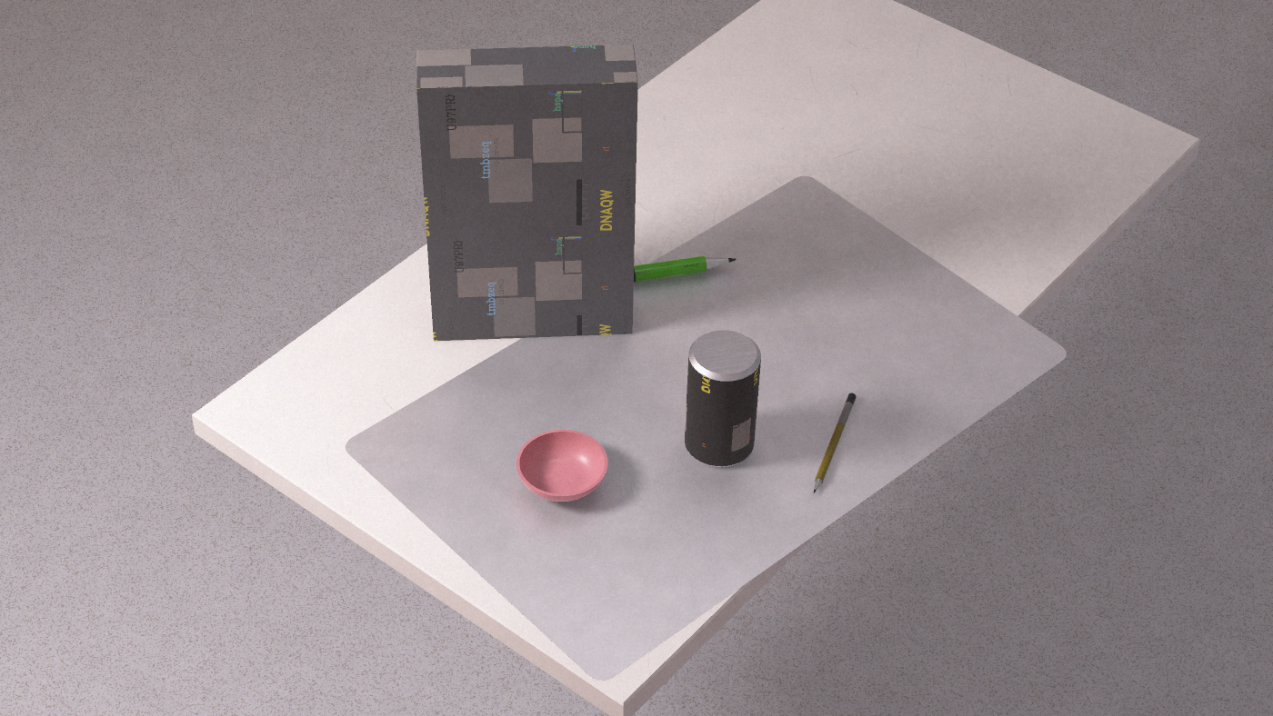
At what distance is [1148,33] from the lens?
12.195ft

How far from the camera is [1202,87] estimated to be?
141.97 inches

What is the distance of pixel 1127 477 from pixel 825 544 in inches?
17.56

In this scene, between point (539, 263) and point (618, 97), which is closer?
point (618, 97)

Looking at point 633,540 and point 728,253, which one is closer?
point 633,540

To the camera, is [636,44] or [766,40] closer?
[766,40]

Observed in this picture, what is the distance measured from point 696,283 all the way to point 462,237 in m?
0.281

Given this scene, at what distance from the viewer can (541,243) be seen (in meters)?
2.041

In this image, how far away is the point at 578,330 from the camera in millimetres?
2124

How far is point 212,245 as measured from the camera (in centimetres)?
327.2

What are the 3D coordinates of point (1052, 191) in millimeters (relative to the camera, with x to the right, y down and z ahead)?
(449, -180, 2306)

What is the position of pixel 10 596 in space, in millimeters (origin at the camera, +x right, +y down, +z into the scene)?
(-812, 310, 2771)

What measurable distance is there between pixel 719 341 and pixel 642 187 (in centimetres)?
39.2

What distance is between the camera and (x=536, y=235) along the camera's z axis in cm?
203.4

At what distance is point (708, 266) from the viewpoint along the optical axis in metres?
2.194

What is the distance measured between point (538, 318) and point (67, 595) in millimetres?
988

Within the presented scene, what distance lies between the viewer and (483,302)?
2088 millimetres
